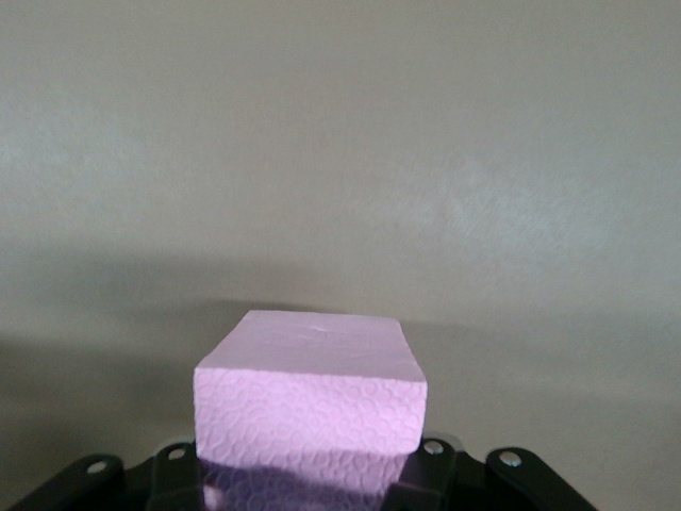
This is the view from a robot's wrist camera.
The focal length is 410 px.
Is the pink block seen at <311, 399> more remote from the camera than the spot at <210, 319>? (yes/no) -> No
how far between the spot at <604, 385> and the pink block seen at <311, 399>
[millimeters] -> Around 221 mm
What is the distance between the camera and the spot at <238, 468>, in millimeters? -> Around 108 mm
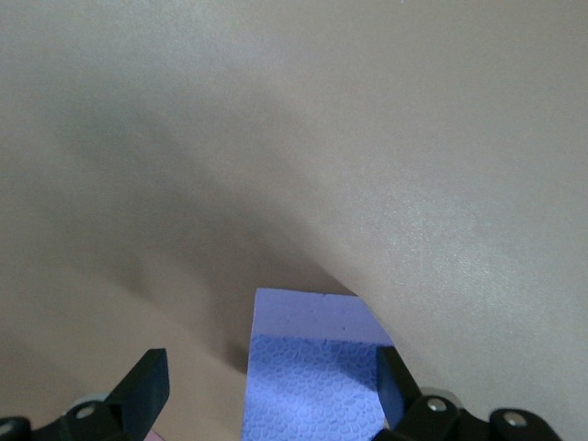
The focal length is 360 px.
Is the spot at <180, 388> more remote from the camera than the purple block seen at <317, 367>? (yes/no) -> Yes
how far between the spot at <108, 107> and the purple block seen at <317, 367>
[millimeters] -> Around 172 mm
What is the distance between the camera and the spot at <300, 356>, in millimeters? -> Around 143 mm
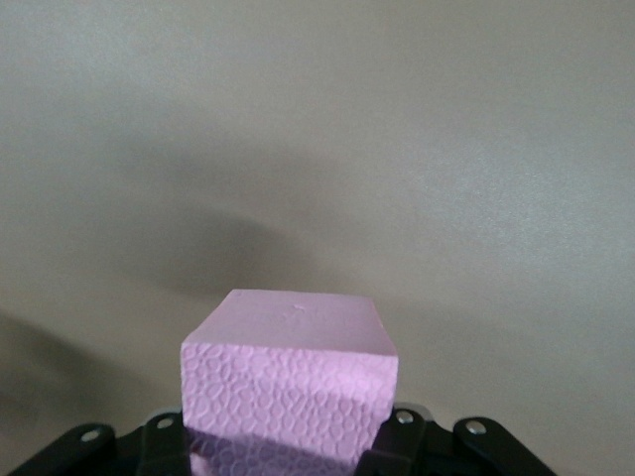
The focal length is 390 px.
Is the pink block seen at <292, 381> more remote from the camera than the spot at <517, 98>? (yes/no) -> No
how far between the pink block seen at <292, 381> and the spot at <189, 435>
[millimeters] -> Around 36 mm
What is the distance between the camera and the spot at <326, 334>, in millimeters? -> Around 118 mm
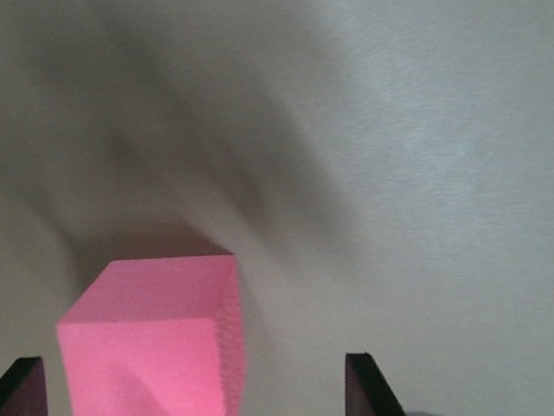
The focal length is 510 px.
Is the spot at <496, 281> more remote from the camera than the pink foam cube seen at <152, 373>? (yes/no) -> Yes
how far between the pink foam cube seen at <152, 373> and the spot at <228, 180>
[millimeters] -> Around 84 mm
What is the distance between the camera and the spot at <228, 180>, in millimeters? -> Around 221 mm
